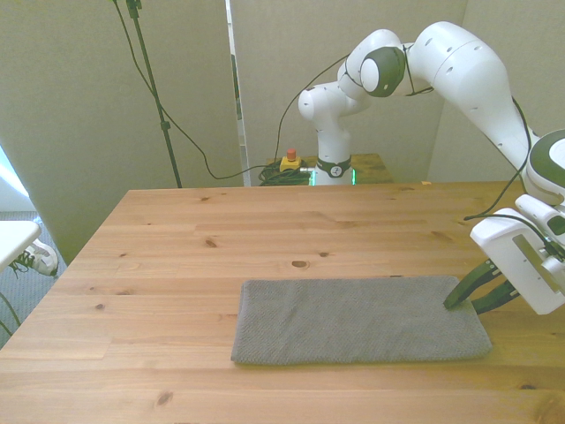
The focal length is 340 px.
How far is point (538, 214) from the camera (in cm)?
46.9
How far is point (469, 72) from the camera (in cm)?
60.6
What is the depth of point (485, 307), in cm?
55.1
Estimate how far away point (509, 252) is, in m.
0.500
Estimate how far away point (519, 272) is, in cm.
51.4
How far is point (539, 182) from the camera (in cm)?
52.5
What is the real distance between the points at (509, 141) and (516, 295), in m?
0.291
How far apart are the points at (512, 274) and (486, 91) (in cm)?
32.4
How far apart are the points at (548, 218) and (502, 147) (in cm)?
24.3
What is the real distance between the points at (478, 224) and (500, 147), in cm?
24.1
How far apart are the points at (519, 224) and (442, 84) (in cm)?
31.7
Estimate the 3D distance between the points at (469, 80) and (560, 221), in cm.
28.9
